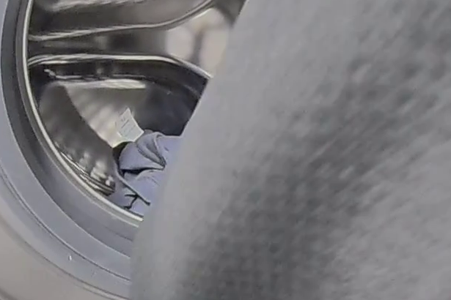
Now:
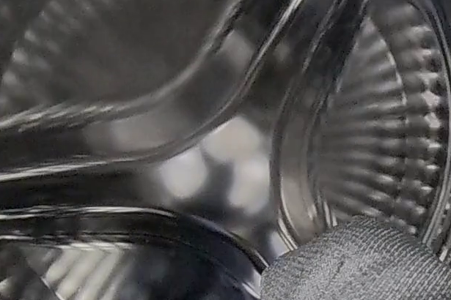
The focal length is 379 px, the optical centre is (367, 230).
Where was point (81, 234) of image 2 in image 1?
[112, 73]
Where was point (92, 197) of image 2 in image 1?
[119, 50]
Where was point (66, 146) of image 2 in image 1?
[106, 19]
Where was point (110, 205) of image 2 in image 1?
[131, 55]
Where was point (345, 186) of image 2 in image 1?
hidden
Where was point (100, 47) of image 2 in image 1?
out of view
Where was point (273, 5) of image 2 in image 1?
out of view
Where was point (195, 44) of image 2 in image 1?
out of view
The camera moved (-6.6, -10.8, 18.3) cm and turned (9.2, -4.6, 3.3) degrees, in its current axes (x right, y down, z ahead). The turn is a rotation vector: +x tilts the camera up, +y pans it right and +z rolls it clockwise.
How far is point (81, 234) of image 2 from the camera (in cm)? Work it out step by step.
In image 1: (112, 73)
Lens distortion: too large to triangulate
Estimated depth ≈ 25.0 cm
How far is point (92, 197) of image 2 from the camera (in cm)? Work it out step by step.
In image 1: (119, 50)
Lens distortion: too large to triangulate
Estimated depth ≈ 23.9 cm
